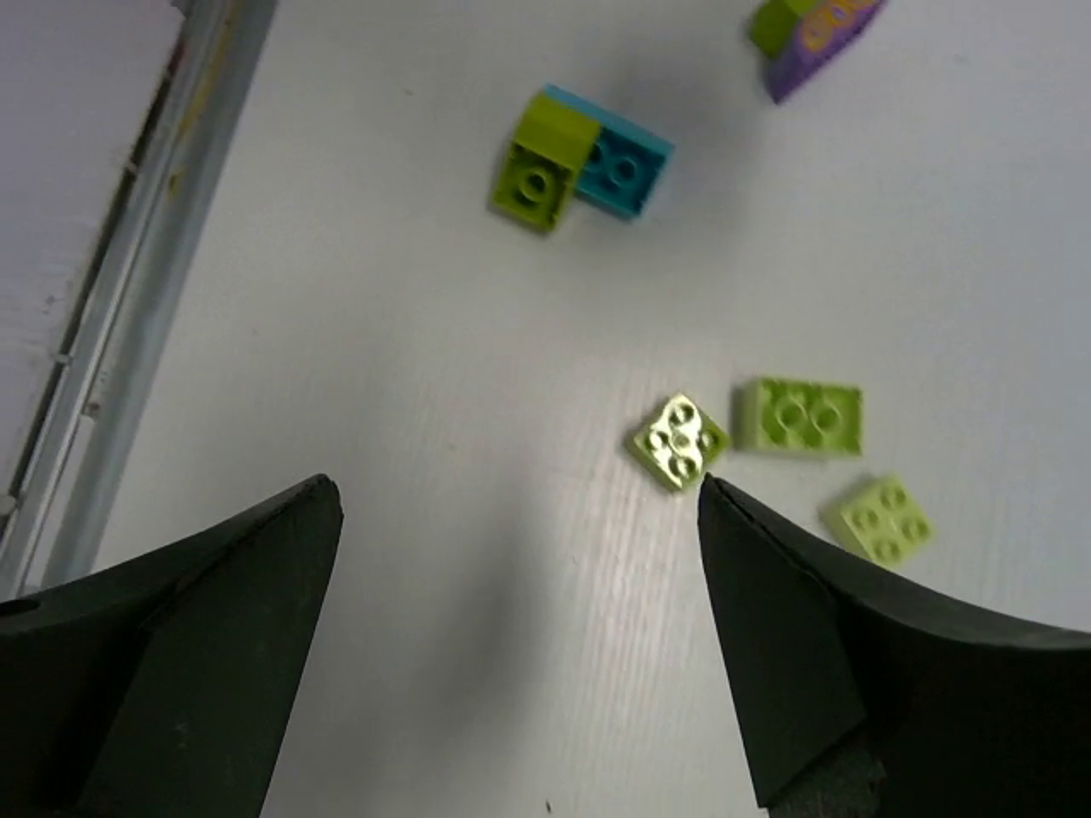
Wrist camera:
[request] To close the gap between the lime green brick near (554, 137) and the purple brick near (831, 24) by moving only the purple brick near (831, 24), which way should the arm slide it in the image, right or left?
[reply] Left.
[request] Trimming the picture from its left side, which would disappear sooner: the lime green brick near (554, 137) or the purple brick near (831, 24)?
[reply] The lime green brick.
